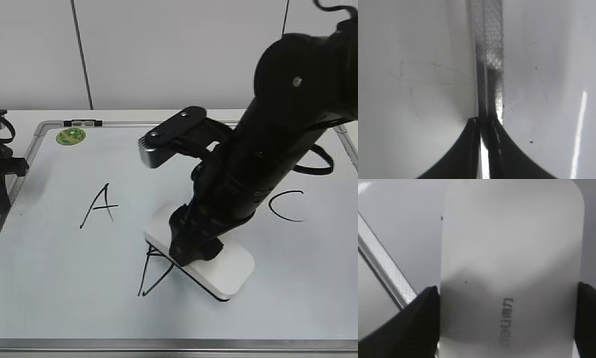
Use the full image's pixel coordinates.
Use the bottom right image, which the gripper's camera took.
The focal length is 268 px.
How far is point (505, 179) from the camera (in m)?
0.11
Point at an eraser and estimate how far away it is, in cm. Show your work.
Position in the image: (511, 262)
Opposite edges: (441, 278), (577, 282)
Apparent size = √((577 − 441)² + (282 − 278)²) = 136 px
Real size ≈ 5.7 cm
Distance from the camera = focal length × real size ÷ apparent size = 268 × 5.7 ÷ 136 = 11.2 cm
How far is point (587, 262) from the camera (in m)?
0.22
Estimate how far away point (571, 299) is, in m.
0.11
